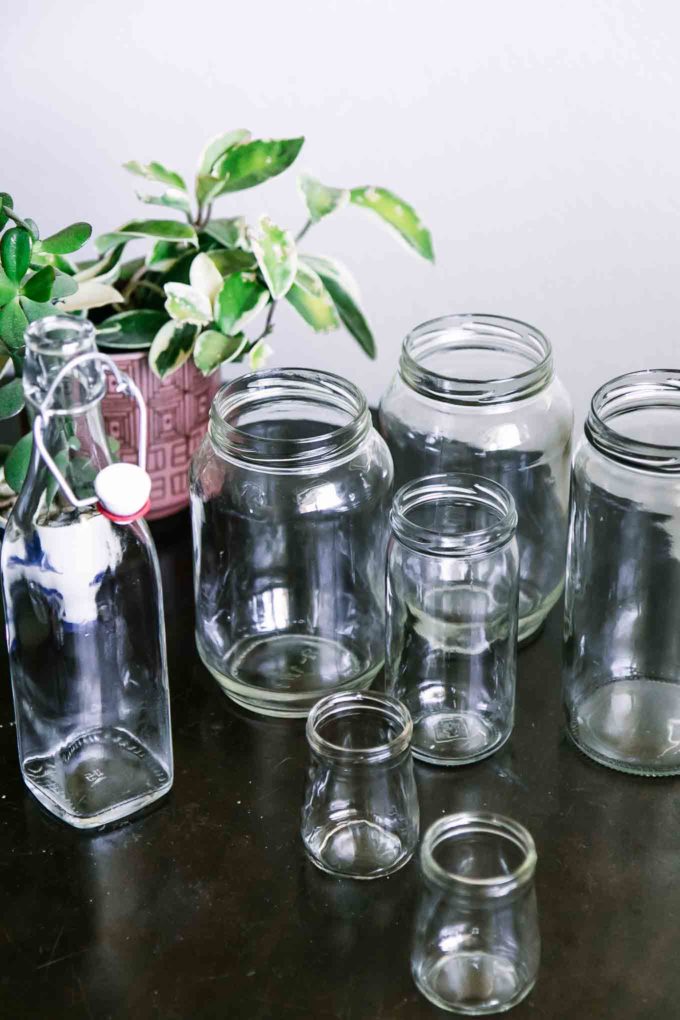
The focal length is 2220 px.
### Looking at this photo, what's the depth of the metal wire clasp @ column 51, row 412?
Roughly 91.2 centimetres.

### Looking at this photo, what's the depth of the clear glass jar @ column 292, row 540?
Roughly 108.9 centimetres.

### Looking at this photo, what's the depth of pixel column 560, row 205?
Roughly 129.5 centimetres.

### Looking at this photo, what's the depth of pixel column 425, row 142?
Roughly 129.4 centimetres.

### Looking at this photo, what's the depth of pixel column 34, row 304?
Roughly 106.0 centimetres.

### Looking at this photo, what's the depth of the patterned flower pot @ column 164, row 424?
Roughly 117.0 centimetres.

